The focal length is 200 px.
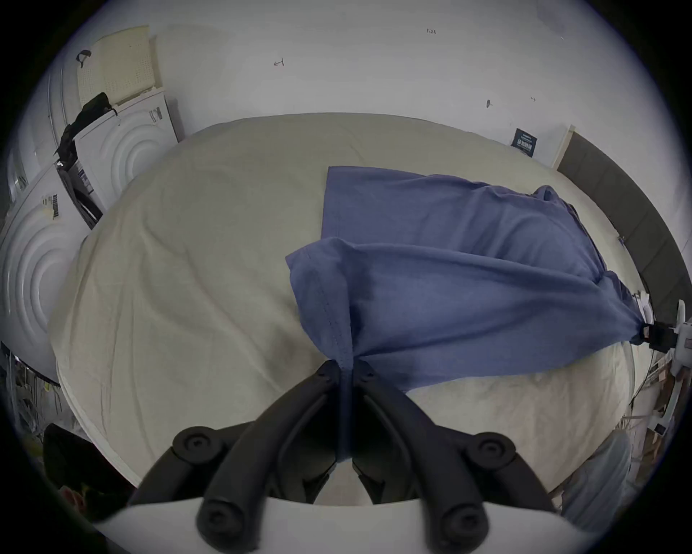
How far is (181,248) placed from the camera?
21.2 centimetres

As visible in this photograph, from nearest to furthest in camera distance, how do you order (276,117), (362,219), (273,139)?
(362,219)
(273,139)
(276,117)

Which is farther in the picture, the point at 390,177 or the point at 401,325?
the point at 390,177

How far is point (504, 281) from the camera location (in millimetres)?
168

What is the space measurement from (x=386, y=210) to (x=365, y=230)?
0.046 meters

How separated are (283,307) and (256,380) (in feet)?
0.221

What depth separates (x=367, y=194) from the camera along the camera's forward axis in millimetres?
253

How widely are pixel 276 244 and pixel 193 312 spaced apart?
116 mm

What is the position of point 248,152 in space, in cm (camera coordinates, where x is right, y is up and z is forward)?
(-22.7, 29.0, 38.0)

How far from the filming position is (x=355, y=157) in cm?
34.3

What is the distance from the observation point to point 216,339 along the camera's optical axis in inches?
6.10

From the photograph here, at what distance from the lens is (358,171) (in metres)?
0.282

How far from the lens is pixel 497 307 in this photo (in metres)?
0.156

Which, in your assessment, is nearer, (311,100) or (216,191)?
(216,191)

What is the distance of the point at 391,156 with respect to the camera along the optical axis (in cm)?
35.6

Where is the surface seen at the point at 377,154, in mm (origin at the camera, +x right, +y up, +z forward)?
(62, 245, 357)

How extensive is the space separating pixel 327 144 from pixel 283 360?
0.436 m

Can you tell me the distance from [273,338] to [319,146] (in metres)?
0.403

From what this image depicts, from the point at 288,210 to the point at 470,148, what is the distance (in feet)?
1.977

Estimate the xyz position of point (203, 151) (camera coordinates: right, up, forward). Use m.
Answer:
(-0.436, 0.386, 0.442)

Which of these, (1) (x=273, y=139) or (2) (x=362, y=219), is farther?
(1) (x=273, y=139)

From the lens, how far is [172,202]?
278 millimetres

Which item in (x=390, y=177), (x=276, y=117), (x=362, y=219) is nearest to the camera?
(x=362, y=219)
